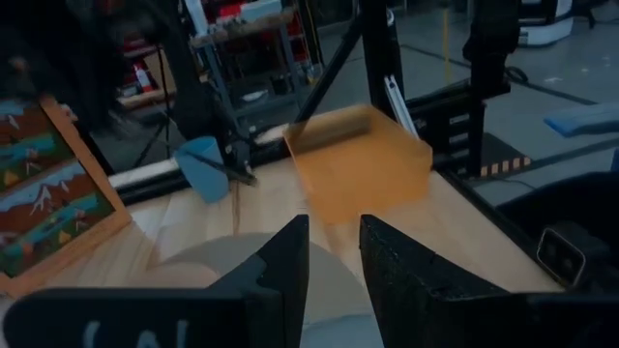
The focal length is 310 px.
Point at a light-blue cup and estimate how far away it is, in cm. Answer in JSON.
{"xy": [207, 179], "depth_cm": 56.9}
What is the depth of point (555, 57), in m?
3.17
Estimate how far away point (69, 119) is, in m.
0.49
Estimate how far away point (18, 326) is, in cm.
3.5
